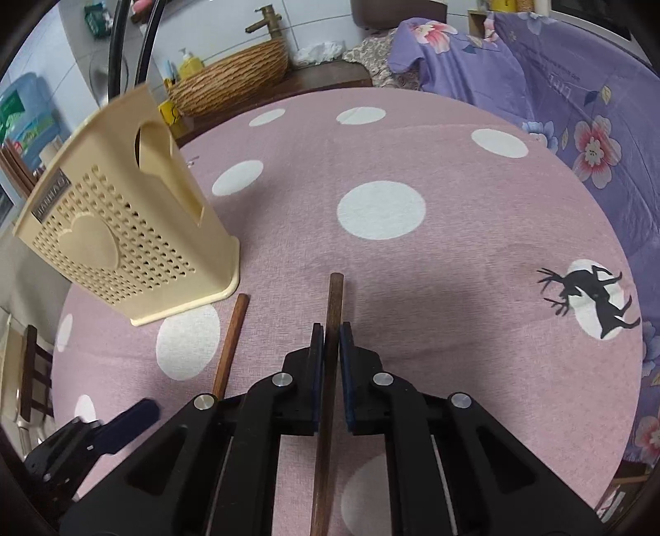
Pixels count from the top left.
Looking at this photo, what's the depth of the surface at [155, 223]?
11.4 cm
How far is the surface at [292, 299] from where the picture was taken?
16.7 cm
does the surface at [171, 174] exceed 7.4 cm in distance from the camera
yep
